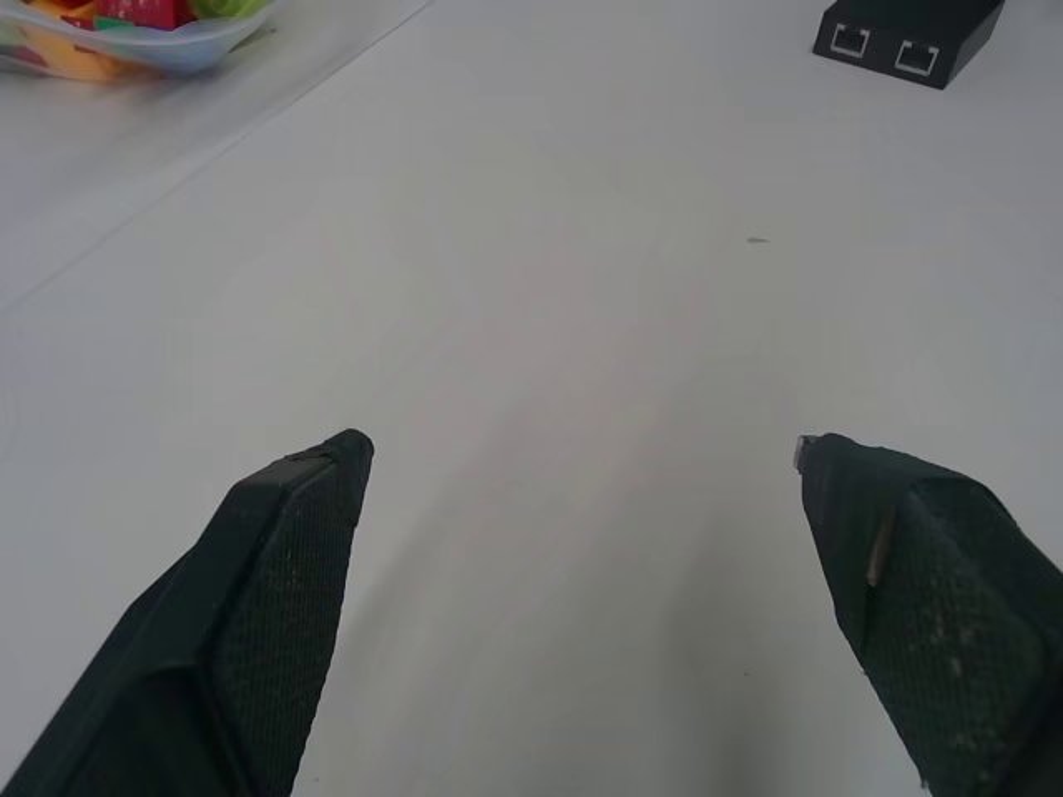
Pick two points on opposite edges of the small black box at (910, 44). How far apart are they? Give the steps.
True size ≈ 7.1 cm
Endpoints: (816, 44), (984, 44)
Size in pixels = 984 − 816 = 168 px
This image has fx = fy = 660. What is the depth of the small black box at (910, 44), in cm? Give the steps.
Distance = focal length × true size ÷ size in pixels = 660 × 7.1 ÷ 168 = 27.9 cm
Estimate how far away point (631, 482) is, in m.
0.16
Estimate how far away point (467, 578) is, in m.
0.15
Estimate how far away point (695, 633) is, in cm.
13.7
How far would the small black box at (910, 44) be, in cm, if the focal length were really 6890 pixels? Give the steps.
Distance = focal length × true size ÷ size in pixels = 6890 × 7.1 ÷ 168 = 291.2 cm
